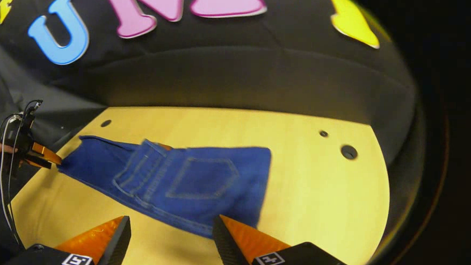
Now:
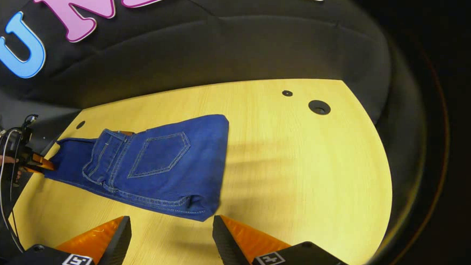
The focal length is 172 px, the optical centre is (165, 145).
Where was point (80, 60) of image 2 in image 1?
[125, 58]
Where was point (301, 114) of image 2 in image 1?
[332, 156]
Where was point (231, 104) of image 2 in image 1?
[271, 136]
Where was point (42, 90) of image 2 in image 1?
[72, 80]
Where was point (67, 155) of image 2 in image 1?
[91, 155]
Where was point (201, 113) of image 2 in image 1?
[243, 141]
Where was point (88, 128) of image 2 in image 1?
[114, 129]
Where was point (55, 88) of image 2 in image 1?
[87, 81]
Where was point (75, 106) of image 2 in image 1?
[102, 103]
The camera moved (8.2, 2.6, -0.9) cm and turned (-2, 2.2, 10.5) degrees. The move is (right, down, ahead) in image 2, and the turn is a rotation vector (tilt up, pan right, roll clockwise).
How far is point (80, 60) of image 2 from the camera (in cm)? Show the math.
Match in image 1: (125, 58)
Lens distortion: too large to triangulate
Depth: about 44.4 cm
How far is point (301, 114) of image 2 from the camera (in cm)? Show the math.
Match in image 1: (332, 156)
Lens distortion: too large to triangulate
Depth: about 27.2 cm
